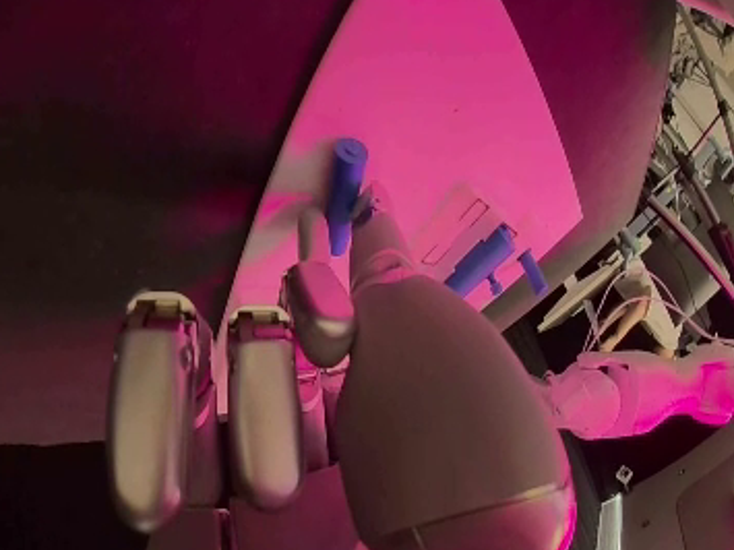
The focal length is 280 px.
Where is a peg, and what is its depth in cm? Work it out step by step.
Location: (344, 182)
Edges: (336, 255), (352, 138)
Apparent span = √((352 − 336)² + (255 − 138)²) = 118 px
True span ≈ 5.1 cm
Distance = focal length × true span ÷ apparent span = 280 × 5.1 ÷ 118 = 12.1 cm
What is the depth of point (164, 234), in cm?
10.4
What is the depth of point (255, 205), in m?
0.117
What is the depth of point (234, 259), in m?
0.135
